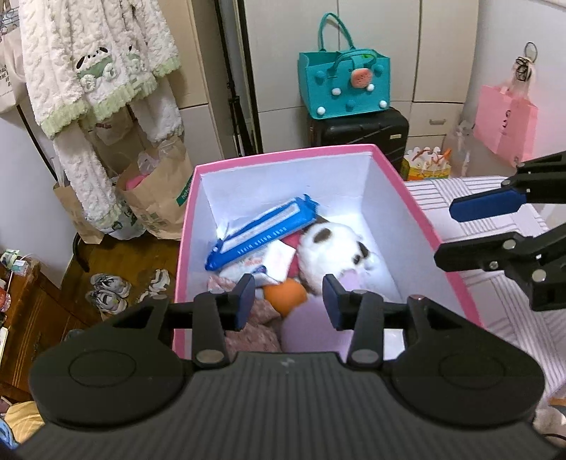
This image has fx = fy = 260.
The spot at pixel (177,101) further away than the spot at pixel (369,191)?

Yes

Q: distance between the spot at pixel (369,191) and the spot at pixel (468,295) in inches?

It's about 7.3 inches.

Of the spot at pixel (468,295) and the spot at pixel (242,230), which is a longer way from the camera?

That's the spot at pixel (242,230).

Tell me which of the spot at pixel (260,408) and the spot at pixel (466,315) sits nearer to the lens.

The spot at pixel (260,408) is nearer the lens.

